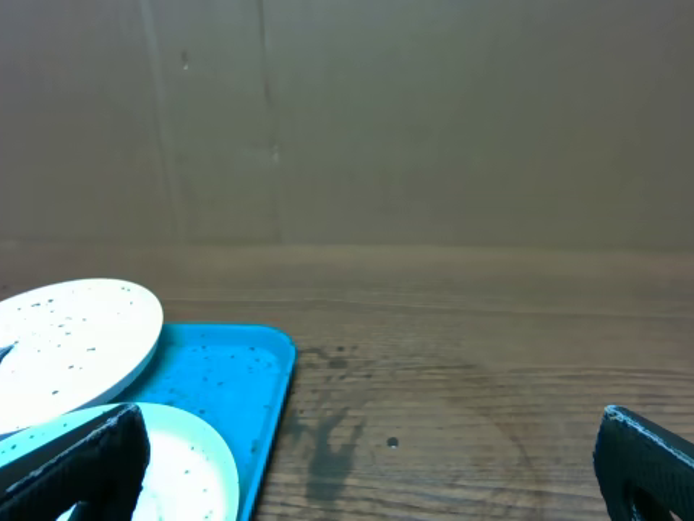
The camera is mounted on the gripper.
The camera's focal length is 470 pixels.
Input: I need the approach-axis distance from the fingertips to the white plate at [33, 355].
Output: ~9.9 inches
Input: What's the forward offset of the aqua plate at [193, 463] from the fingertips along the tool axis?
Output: ~5.8 inches
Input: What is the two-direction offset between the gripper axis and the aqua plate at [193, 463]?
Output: left by 4.5 inches / down by 6.9 inches
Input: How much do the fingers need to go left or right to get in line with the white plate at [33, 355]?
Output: left by 11.3 inches
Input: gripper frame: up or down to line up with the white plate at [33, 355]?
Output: down
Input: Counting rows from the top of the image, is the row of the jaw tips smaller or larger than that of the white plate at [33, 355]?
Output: larger
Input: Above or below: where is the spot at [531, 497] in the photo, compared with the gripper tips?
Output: below
